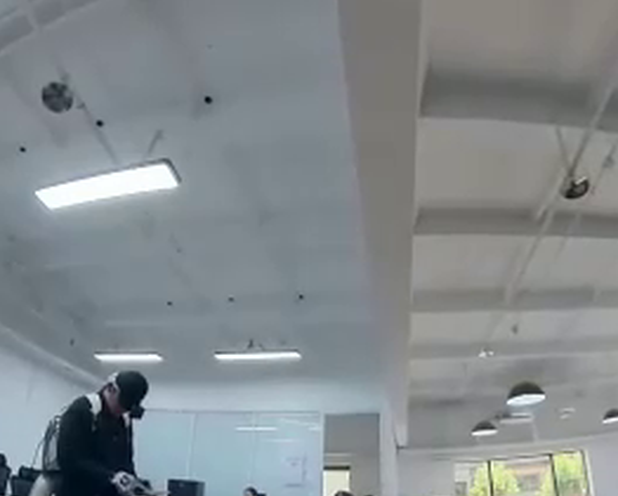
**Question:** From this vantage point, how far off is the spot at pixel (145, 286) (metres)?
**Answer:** 5.4 m

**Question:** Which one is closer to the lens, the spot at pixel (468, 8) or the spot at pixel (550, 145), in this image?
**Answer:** the spot at pixel (468, 8)

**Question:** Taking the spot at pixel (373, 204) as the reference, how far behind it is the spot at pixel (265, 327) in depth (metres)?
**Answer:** 4.6 m

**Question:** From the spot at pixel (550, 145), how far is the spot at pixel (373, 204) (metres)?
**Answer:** 2.4 m

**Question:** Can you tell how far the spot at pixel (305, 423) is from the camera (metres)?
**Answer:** 5.4 m

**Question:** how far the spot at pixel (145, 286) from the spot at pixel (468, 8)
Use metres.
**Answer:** 5.1 m

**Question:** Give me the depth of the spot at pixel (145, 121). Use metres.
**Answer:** 3.2 m

